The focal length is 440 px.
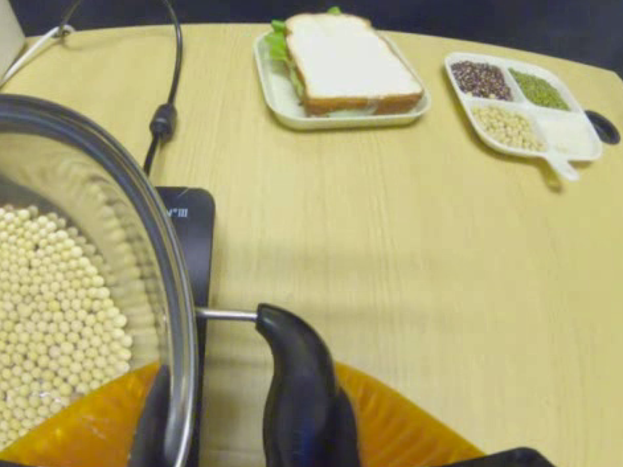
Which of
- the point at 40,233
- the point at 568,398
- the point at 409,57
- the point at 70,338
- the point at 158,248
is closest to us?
the point at 158,248

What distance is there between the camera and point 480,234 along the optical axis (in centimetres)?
30.6

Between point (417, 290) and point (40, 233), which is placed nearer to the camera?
point (40, 233)

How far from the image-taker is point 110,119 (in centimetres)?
32.4

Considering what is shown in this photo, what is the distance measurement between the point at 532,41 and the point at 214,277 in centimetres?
66.4

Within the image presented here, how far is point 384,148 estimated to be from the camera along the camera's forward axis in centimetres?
34.3

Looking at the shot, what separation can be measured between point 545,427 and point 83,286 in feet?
0.980

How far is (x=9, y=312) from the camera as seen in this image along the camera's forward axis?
163mm

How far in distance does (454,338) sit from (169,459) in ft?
0.688

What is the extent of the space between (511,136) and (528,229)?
10.0 cm

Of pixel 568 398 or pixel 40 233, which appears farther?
pixel 568 398

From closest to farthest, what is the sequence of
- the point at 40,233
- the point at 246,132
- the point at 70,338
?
the point at 70,338 → the point at 40,233 → the point at 246,132

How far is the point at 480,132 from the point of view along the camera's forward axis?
0.345 meters

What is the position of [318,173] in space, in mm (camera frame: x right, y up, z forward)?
(6, 51, 321)

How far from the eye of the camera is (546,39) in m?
0.568

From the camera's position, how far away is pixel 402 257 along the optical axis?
29.0 cm

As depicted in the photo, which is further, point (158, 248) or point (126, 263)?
point (126, 263)

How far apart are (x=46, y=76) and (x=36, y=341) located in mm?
348

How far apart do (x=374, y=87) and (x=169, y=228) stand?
9.97 inches

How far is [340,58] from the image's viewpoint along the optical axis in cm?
34.1

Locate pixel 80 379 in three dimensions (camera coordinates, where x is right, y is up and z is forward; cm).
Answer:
(-9.7, -7.5, 15.5)

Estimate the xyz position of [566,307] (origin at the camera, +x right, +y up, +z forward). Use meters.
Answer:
(0.198, -0.066, 0.279)

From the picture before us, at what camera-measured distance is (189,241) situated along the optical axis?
21.2cm
